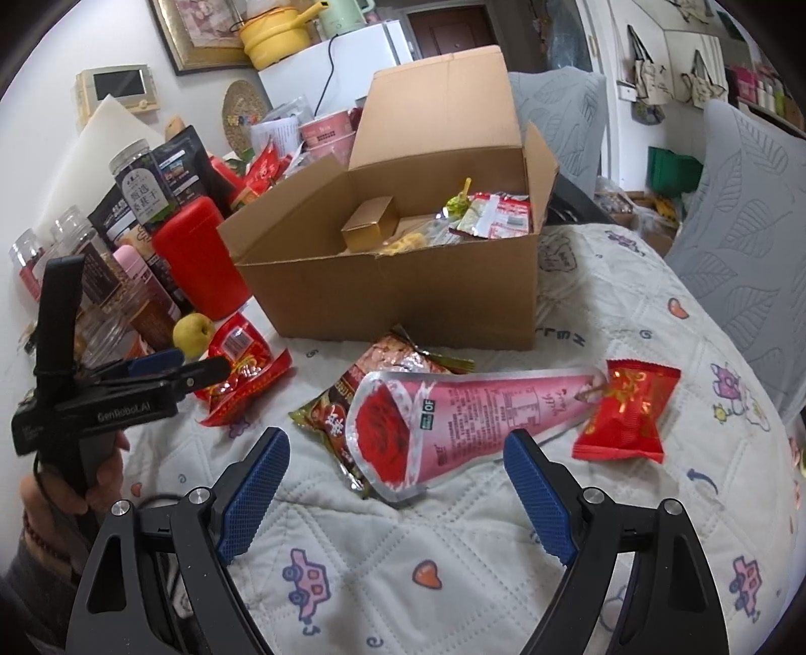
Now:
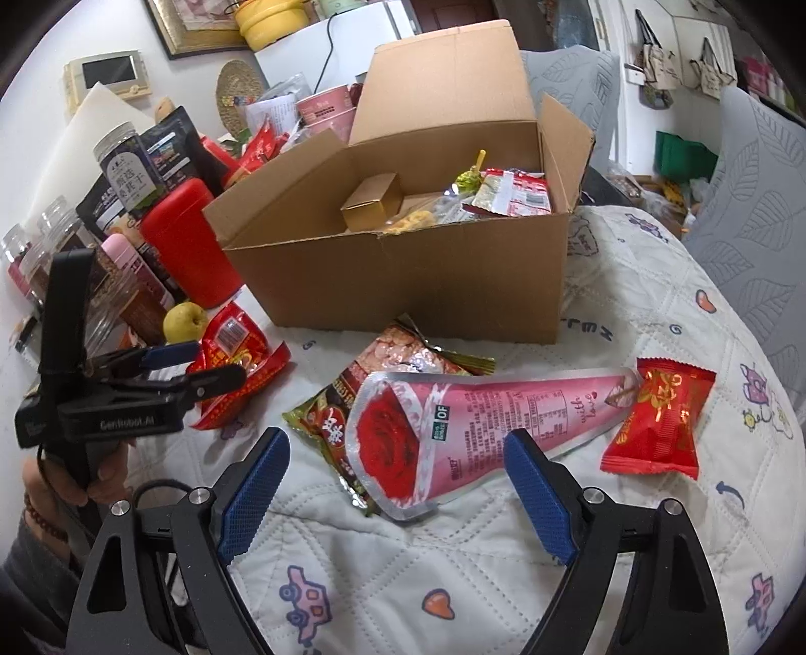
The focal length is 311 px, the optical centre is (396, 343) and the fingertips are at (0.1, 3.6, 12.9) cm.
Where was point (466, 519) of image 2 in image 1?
[451, 502]
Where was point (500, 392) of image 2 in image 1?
[479, 388]
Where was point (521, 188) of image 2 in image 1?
[504, 211]
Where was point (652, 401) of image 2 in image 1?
[617, 395]
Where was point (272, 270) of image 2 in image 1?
[279, 286]
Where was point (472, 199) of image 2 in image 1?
[458, 223]
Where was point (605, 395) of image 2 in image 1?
[575, 392]
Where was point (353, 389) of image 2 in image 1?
[352, 388]
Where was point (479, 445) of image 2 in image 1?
[461, 434]
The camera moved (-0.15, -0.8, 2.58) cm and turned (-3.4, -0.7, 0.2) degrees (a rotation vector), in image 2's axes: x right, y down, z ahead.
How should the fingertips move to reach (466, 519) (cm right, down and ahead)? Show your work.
Same point in image 1: (451, 502)
Lens distortion: too large to triangulate
Depth ≈ 12.7 cm
Right of the camera ≈ 3.3 cm
Down from the camera ≈ 8.3 cm
Offset = (right, down, depth) - fingertips = (3.3, 8.3, 12.7) - (0.1, 3.6, 12.9) = (3.2, 4.7, -0.2) cm
Between the fingers? no
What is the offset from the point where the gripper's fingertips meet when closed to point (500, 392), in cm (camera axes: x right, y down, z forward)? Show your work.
Same point in image 1: (479, 388)
Lens distortion: small
Without the rotation = (479, 388) rotated by (3.4, 0.7, -0.2) degrees = (483, 369)
Disparity in y = 369 - 392 = -23 px
Pixels from centre = 369 - 343 = 26 px
Depth = (focal length · move down - pixels from centre · move ahead) / disparity = (311 · (-0.8) - 26 · 2.58) / (-23) = (-248.8 - 67.08) / (-23) = -315.88 / (-23) = 13.7 cm
Right of the camera ≈ 4.8 cm
Down from the camera ≈ 2.2 cm
Offset = (right, down, depth) - fingertips = (4.8, 2.2, 13.7) - (0.1, 3.6, 12.9) = (4.7, -1.4, 0.8) cm
Between the fingers? maybe
